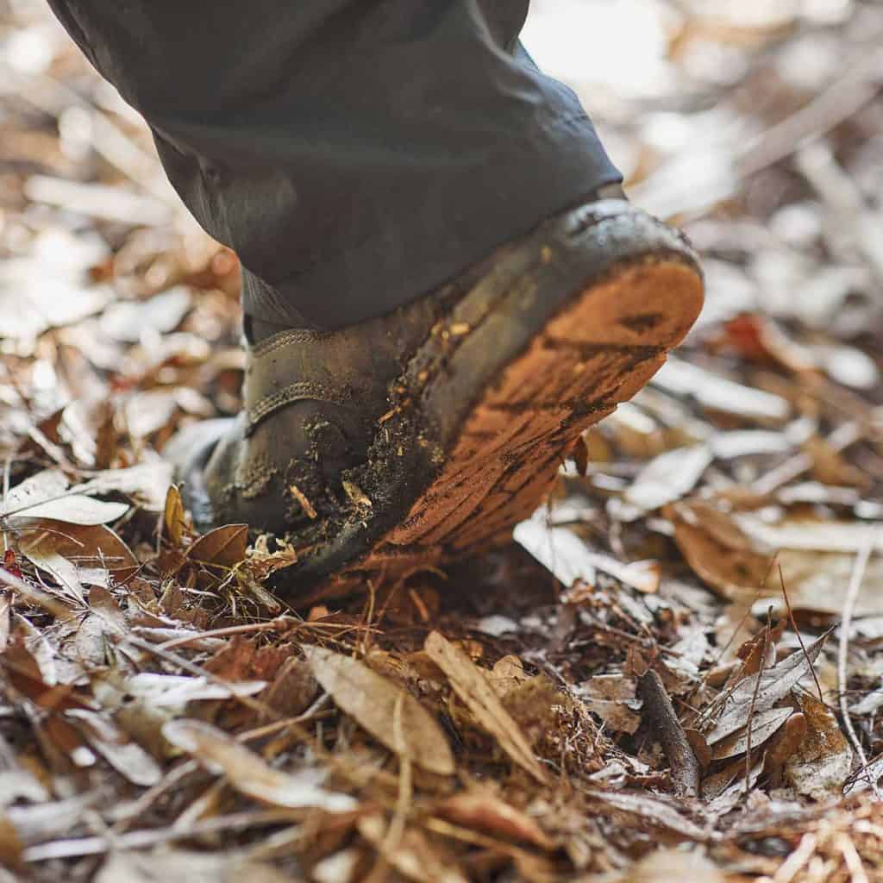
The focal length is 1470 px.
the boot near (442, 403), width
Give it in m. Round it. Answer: Approx. 0.10 meters
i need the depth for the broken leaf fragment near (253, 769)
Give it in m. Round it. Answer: Approx. 0.50 meters
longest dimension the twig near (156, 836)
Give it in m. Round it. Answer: Approx. 0.09 meters
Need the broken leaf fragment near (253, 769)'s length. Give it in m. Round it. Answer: Approx. 0.07 meters
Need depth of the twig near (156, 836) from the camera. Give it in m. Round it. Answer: Approx. 0.48 meters
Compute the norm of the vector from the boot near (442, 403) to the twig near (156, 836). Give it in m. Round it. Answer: Approx. 0.18 meters
